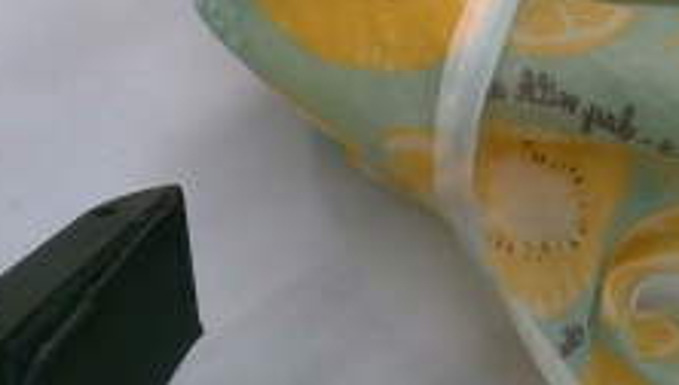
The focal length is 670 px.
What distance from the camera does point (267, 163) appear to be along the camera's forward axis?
0.171 metres

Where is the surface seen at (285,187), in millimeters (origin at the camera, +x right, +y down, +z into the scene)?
(-13, -1, 170)

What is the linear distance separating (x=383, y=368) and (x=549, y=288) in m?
0.045

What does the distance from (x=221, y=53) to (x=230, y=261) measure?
0.181 ft

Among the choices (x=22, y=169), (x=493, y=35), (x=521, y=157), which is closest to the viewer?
(x=493, y=35)

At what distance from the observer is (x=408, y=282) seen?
0.166 metres

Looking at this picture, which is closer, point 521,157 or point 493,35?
point 493,35

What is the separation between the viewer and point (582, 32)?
0.110 meters

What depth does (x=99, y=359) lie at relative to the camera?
0.243 feet

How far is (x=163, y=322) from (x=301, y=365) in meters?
0.075

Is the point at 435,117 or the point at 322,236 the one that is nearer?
the point at 435,117

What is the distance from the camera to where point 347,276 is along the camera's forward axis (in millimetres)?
165

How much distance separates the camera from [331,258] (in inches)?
6.54

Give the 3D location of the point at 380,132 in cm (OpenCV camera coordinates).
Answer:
(0.8, -1.1, 11.7)

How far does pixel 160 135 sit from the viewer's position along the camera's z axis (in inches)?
6.71

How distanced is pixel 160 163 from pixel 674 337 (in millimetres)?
130

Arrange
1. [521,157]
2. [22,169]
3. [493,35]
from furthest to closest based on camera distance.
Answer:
[22,169] > [521,157] > [493,35]

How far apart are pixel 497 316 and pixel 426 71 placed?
3.11 inches

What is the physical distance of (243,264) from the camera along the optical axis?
0.163 meters

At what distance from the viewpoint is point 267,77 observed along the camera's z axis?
0.407 ft

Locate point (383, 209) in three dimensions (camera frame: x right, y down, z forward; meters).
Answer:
(0.012, 0.004, 0.171)

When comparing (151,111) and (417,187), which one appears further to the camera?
(151,111)

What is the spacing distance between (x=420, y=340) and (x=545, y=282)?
0.038 metres
